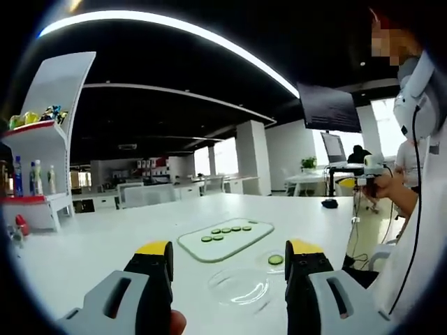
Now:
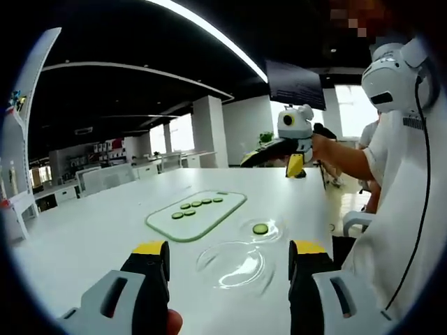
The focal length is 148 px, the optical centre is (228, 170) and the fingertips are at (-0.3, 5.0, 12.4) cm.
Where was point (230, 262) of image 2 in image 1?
[241, 285]
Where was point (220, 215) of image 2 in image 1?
[245, 242]
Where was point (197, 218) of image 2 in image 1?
[223, 243]
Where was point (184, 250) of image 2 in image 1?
[204, 269]
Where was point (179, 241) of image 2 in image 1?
[203, 261]
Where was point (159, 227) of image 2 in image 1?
[188, 247]
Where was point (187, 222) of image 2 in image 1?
[213, 246]
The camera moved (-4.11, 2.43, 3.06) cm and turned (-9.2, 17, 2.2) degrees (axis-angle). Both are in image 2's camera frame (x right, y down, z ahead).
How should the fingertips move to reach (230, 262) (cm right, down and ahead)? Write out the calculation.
Match in image 1: (241, 285)
Lens distortion: too large to triangulate
Estimated depth ≈ 20.0 cm
Right of the camera ≈ 0.4 cm
Down from the camera ≈ 14.5 cm
From the fingertips = (right, down, depth) - fingertips = (0.4, 14.5, 20.0) - (-0.3, 5.0, 12.4) = (0.7, 9.5, 7.6) cm
Would the fingertips close on that exact spot? no
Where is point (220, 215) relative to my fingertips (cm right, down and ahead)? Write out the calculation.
Match in image 1: (245, 242)
Lens distortion: too large to triangulate
Estimated depth ≈ 35.7 cm
Right of the camera ≈ -2.0 cm
Down from the camera ≈ 11.2 cm
From the fingertips = (right, down, depth) - fingertips = (-2.0, 11.2, 35.7) - (-0.3, 5.0, 12.4) = (-1.7, 6.2, 23.3) cm
Would the fingertips close on that exact spot? no
